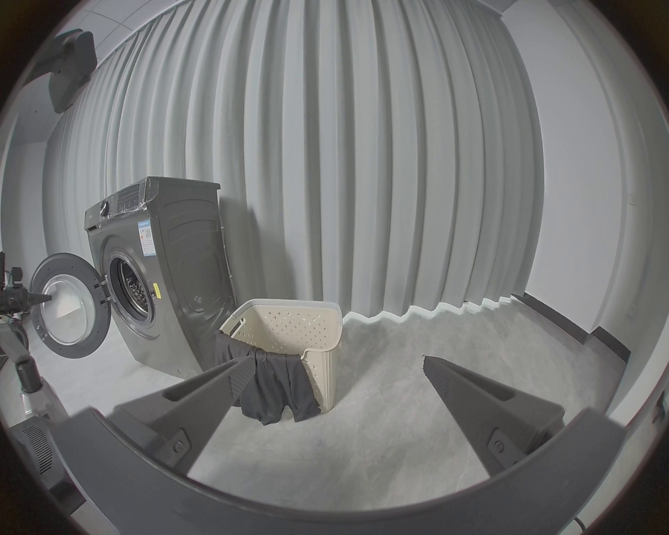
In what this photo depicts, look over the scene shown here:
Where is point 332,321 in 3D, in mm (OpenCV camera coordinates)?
(-9, 213, 685)

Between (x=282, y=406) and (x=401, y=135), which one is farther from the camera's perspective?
(x=401, y=135)

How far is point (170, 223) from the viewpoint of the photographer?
468mm

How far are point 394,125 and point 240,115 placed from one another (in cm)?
88.1

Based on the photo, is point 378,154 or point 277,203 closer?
point 378,154

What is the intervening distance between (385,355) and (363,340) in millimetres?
153

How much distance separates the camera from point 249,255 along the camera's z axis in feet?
3.427

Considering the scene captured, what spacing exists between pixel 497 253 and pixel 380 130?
3.760ft

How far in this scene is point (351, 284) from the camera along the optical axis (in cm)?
110.6

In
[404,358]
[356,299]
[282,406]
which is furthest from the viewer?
[356,299]

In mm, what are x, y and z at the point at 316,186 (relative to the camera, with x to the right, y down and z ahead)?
(-101, -428, 917)

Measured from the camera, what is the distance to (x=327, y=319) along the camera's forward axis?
69.3 centimetres

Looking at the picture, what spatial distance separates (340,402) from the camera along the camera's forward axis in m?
0.613

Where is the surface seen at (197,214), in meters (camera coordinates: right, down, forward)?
(-0.558, -0.211, 0.607)

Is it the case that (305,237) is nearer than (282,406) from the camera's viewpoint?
No

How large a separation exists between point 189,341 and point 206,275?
0.281 m

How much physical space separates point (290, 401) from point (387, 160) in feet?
3.805

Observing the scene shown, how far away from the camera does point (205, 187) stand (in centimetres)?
63.8

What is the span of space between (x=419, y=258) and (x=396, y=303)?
0.327m

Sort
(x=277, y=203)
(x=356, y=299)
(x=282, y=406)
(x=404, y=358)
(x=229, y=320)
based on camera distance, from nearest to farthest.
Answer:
(x=282, y=406) < (x=229, y=320) < (x=404, y=358) < (x=277, y=203) < (x=356, y=299)

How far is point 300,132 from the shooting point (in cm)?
78.6

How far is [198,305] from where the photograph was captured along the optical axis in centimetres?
60.8

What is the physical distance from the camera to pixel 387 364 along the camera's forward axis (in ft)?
2.621
